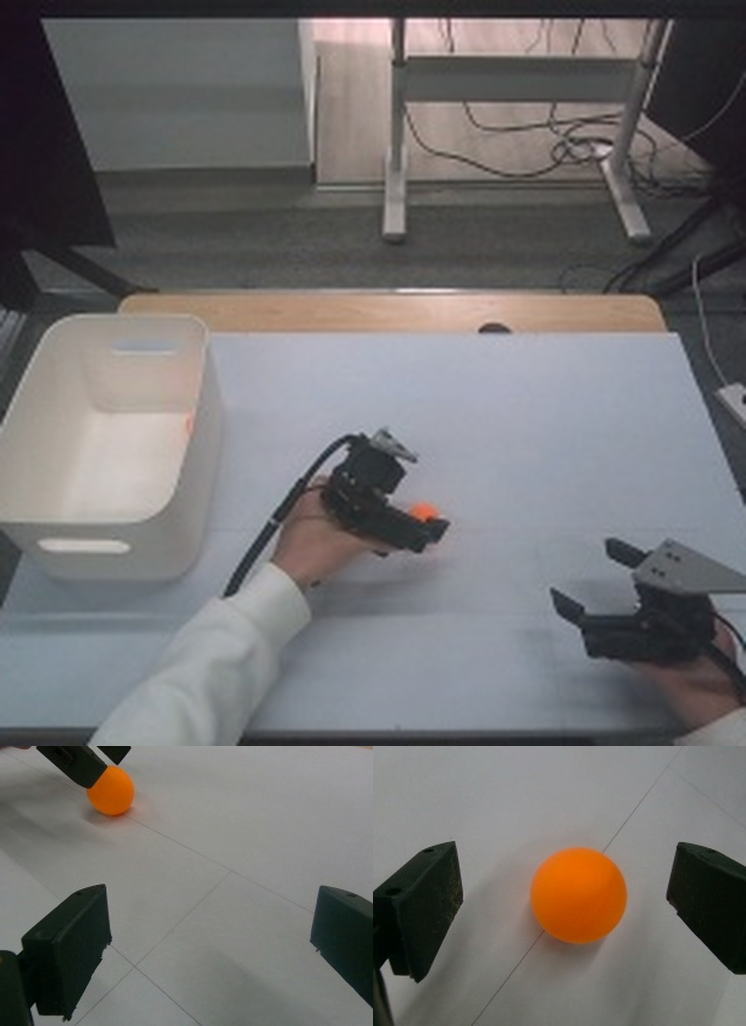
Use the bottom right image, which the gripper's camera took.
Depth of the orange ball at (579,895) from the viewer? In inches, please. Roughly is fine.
4 in
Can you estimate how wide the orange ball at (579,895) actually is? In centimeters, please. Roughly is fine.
4 cm
